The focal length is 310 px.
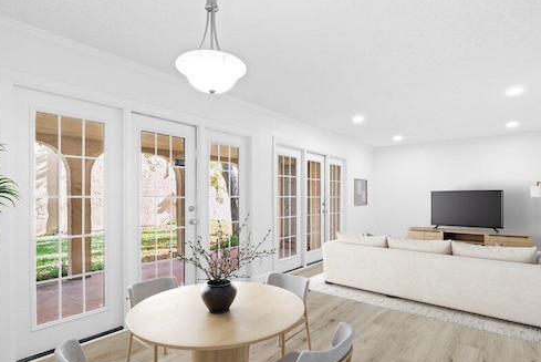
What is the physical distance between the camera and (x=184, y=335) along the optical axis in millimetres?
1403

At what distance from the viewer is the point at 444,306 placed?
3.34 m

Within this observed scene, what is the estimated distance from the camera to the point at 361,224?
7150 millimetres

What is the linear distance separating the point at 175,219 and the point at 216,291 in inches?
75.1

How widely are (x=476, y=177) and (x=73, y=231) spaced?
282 inches

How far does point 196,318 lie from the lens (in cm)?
162

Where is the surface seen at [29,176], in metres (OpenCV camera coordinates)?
(-1.86, -0.03, 2.44)

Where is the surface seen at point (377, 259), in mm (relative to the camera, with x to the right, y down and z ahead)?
(1333, 980, 3778)

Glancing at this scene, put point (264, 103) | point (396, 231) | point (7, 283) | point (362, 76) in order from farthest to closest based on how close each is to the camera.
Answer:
point (396, 231)
point (264, 103)
point (362, 76)
point (7, 283)

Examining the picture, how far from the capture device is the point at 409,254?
3566mm

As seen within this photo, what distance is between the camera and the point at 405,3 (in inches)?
82.7

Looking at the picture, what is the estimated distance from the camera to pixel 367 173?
755 cm

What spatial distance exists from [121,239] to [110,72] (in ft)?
5.08

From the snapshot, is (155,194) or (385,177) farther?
(385,177)

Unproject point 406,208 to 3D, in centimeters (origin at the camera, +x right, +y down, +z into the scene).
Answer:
(328, 68, 738)

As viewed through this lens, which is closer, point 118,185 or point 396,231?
point 118,185

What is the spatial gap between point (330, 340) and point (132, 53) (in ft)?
10.1

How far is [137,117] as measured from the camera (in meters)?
3.14

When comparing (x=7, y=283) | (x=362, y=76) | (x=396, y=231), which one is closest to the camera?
(x=7, y=283)

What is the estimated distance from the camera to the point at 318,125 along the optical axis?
18.1ft

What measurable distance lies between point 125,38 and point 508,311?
4.29 m

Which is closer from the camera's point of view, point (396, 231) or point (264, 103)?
point (264, 103)

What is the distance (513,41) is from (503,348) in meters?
2.53
